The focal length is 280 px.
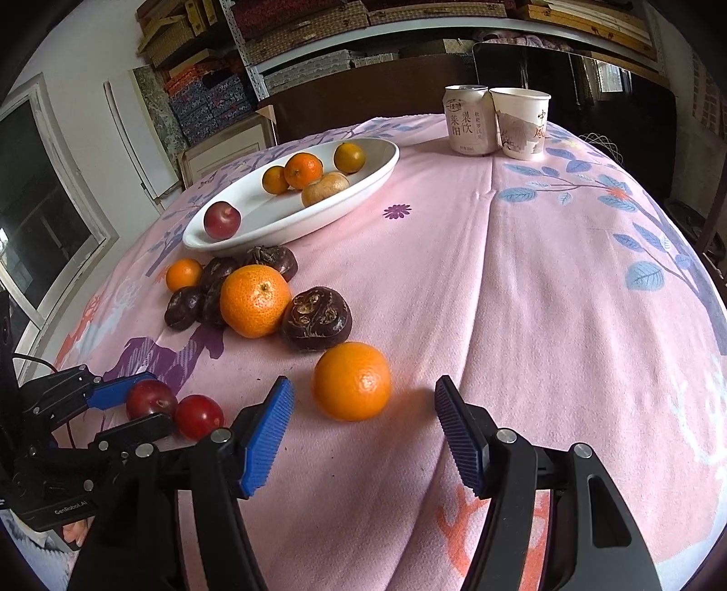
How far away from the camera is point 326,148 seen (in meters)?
0.347

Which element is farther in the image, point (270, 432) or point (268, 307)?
point (268, 307)

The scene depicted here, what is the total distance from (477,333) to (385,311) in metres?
0.056

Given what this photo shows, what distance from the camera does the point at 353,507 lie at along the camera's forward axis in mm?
98

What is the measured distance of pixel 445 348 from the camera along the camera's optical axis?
0.139 metres

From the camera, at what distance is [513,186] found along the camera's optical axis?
21.9 cm

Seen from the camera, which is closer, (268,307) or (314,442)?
(314,442)

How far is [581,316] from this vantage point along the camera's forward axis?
0.122m

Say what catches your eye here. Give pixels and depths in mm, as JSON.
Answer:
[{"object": "orange", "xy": [352, 381], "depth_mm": 111}]

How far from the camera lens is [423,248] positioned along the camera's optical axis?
0.195 m

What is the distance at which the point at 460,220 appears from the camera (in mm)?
206

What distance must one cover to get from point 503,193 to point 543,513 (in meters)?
0.241

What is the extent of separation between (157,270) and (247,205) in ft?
0.530

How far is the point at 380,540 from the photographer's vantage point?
0.280ft

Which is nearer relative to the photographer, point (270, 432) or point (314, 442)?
point (270, 432)

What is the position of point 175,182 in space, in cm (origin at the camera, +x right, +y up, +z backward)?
(-107.4, 72.0, -118.9)

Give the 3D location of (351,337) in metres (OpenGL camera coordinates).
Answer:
(-0.008, -0.015, -0.161)

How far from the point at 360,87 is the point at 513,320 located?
1134 mm
